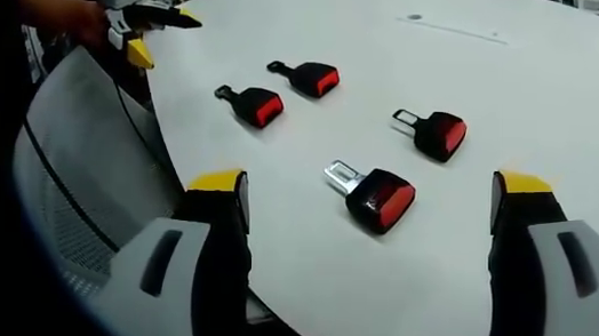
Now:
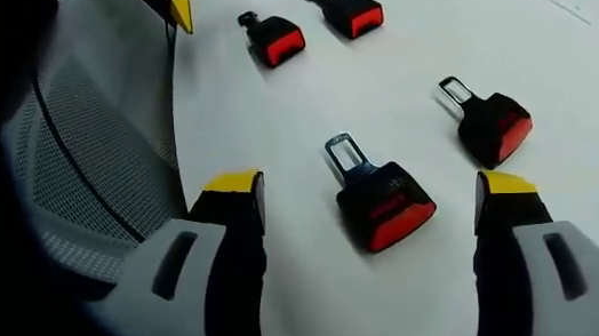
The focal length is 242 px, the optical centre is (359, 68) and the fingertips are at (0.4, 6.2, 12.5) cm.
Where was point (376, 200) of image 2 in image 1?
[373, 192]
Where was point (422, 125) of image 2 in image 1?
[387, 144]
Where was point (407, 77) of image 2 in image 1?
[367, 116]
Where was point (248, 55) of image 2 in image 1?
[235, 121]
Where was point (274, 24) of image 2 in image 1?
[254, 94]
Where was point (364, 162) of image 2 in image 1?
[356, 175]
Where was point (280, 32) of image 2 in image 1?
[262, 100]
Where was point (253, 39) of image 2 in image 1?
[237, 108]
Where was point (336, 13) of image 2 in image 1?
[301, 79]
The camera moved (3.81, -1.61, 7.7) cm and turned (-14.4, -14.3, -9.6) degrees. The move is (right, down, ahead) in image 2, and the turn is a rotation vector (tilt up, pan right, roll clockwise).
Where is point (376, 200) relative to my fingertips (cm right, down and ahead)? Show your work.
In image 1: (373, 192)
Lens distortion: significant, but it mostly cancels in the depth
With the camera's turn undone = (373, 192) rotated by (14.4, 14.3, 9.6) degrees = (416, 131)
Disparity in y = 131 - 200 = -69 px
Pixels from centre = 131 - 68 = 63 px
Depth = (focal length × move down - pixels from centre × move ahead) / disparity = (242 × (-1.61) - 63 × 7.7) / (-69) = (-389.62 - 485.1) / (-69) = -874.72 / (-69) = 12.7 cm
Right of the camera ≈ 1.0 cm
Down from the camera ≈ 7.8 cm
Offset = (right, down, depth) - fingertips = (1.0, 7.8, 12.7) - (0.4, 6.2, 12.5) = (0.6, 1.6, 0.2) cm
Between the fingers? maybe
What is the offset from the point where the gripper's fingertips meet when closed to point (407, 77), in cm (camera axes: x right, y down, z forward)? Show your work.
In image 1: (367, 116)
Lens distortion: small
With the camera's turn undone = (367, 116) rotated by (14.4, 14.3, 9.6) degrees = (425, 61)
Disparity in x = 425 - 407 = 18 px
Pixels from centre = 425 - 359 = 66 px
Depth = (focal length × move right - pixels from centre × move ahead) / disparity = (242 × 3.81 - 66 × 7.7) / 18 = (922.02 - 508.2) / 18 = 413.82 / 18 = 23.0 cm
Right of the camera = (x - centre x) × depth / focal length = (407 - 359) × 23.0 / 242 = 4.6 cm
Down from the camera = (y - centre y) × depth / focal length = (77 - 68) × 23.0 / 242 = 0.9 cm
Offset = (right, down, depth) - fingertips = (4.6, 0.9, 23.0) - (0.4, 6.2, 12.5) = (4.2, -5.3, 10.5) cm
Between the fingers? no
